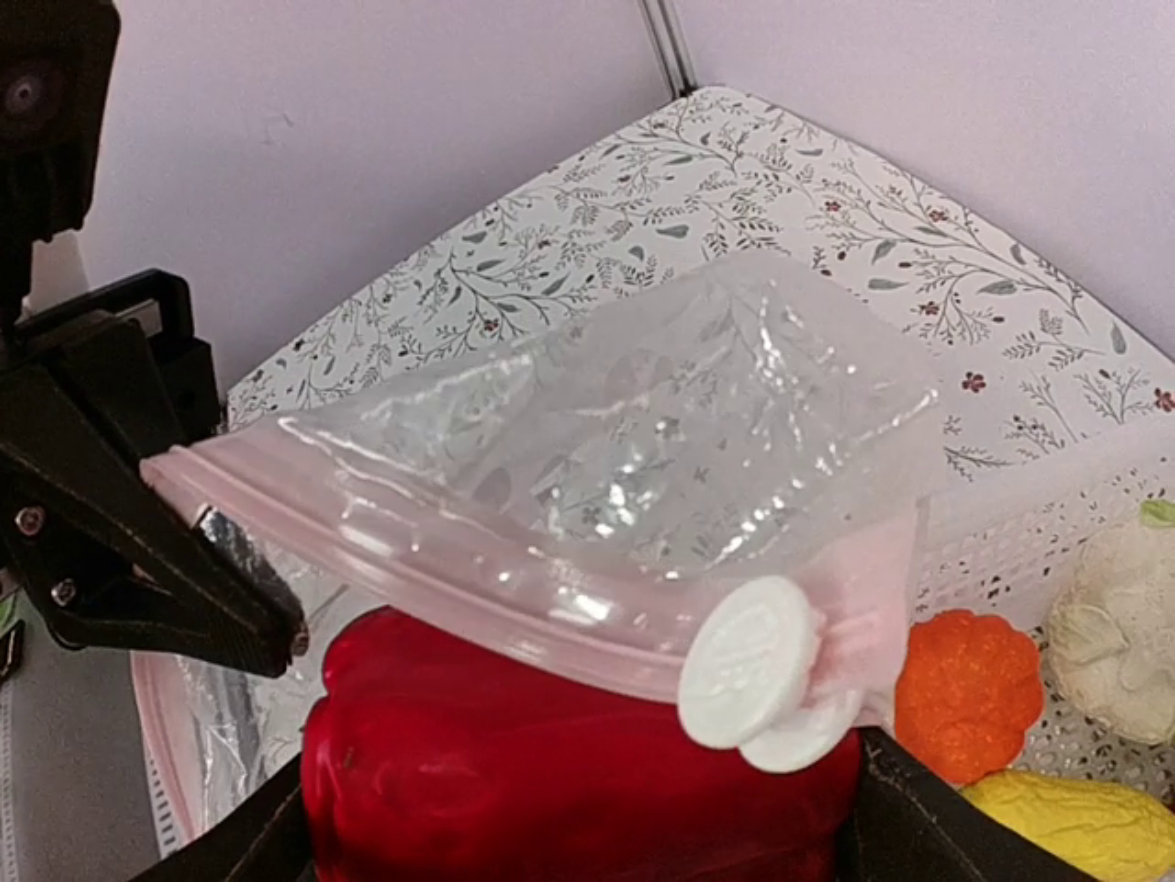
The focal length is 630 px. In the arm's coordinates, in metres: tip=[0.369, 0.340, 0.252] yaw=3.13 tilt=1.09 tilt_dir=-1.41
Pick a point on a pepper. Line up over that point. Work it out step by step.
Pepper: at (459, 761)
Going straight down, the gripper lands at: (598, 758)
Error right in the picture: about -0.006 m
Error up in the picture: about -0.004 m
Picture right, in the arm's axes = (cos(yaw), sin(yaw)) = (cos(3.13), sin(3.13)) = (-1.000, 0.012)
Picture up, in the arm's axes = (-sin(yaw), cos(yaw)) = (-0.012, -1.000)
Move = error right * picture right + error up * picture up = -0.006 * (-1.000, 0.012) + (-0.004) * (-0.012, -1.000) = (0.006, 0.004) m
New position = tip + move = (0.369, 0.340) + (0.006, 0.004) = (0.375, 0.344) m
Length of the move = sqrt(0.006^2 + 0.004^2) = 0.007 m
Already lined up (within 0.02 m)? 0.007 < 0.02, so yes
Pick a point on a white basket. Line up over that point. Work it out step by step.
White basket: at (1005, 533)
Going straight down, the gripper lands at: (598, 758)
Error right in the picture: about 0.135 m
Error up in the picture: about 0.085 m
Picture right, in the arm's axes = (cos(yaw), sin(yaw)) = (cos(3.13), sin(3.13)) = (-1.000, 0.012)
Picture up, in the arm's axes = (-sin(yaw), cos(yaw)) = (-0.012, -1.000)
Move = error right * picture right + error up * picture up = 0.135 * (-1.000, 0.012) + 0.085 * (-0.012, -1.000) = (-0.136, -0.083) m
New position = tip + move = (0.369, 0.340) + (-0.136, -0.083) = (0.233, 0.257) m
Length of the move = sqrt((-0.136)^2 + (-0.083)^2) = 0.159 m
Already lined up (within 0.02 m)? 0.159 >= 0.02, so no
